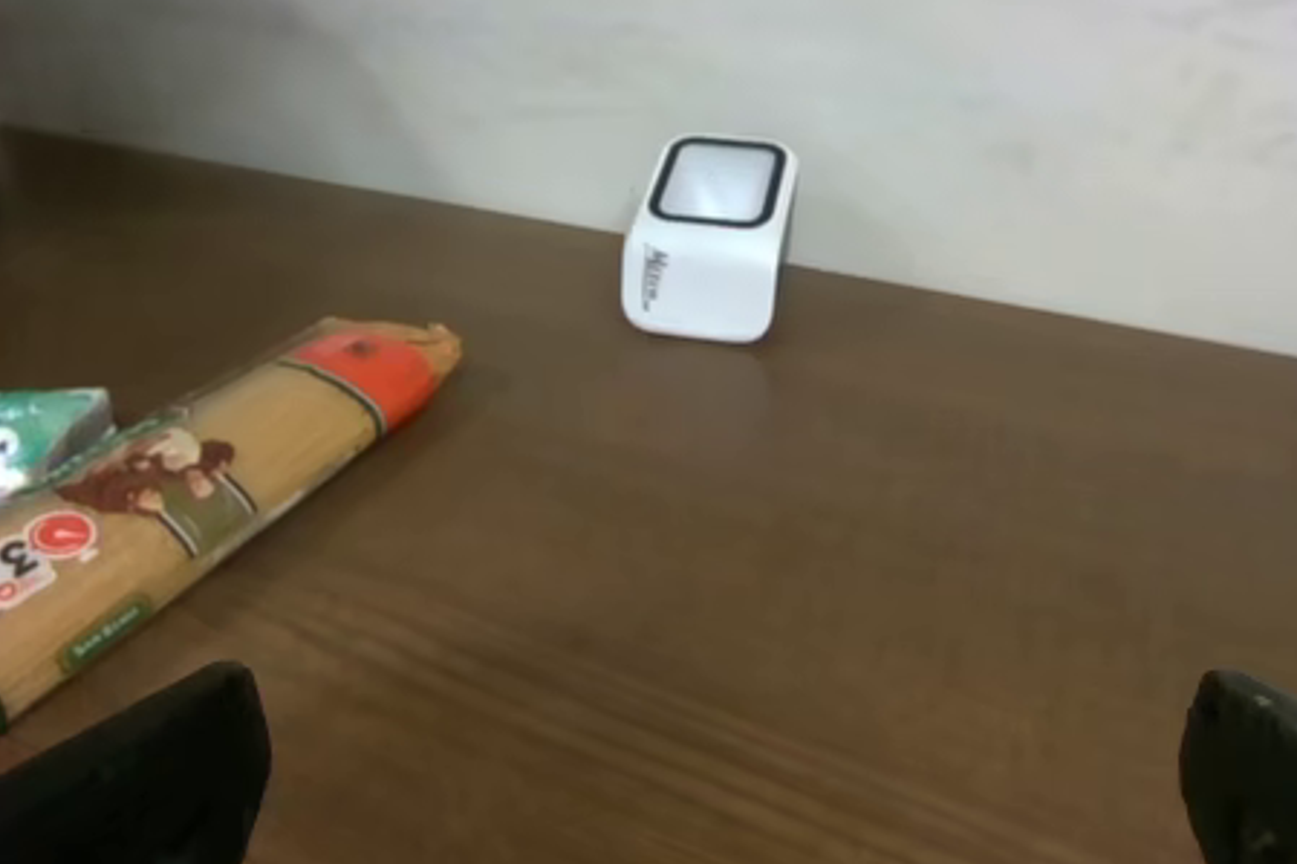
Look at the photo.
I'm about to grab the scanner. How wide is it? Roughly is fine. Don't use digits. ninety-one millimetres
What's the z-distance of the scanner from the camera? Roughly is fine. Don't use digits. five hundred thirty-two millimetres
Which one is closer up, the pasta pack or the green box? the pasta pack
